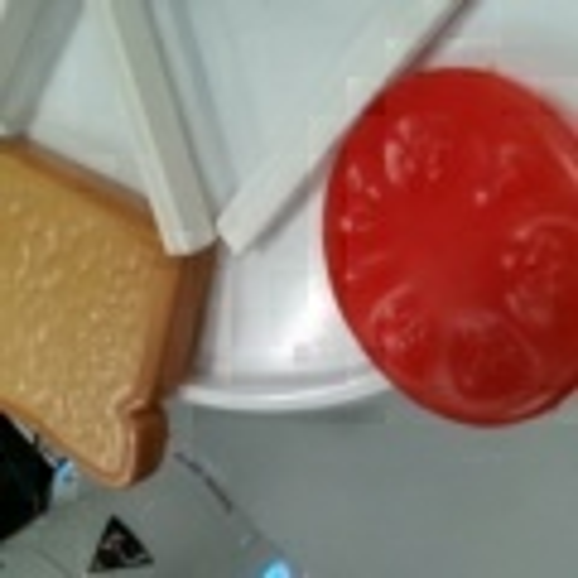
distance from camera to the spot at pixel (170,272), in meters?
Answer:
about 0.185 m
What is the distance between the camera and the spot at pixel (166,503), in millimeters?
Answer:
about 451 mm
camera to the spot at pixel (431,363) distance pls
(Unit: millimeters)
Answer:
about 148 mm
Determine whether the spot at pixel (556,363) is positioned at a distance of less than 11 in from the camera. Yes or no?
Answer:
yes
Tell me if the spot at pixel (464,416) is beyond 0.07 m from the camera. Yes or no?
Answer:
yes
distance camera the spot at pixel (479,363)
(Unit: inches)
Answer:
about 5.5 in
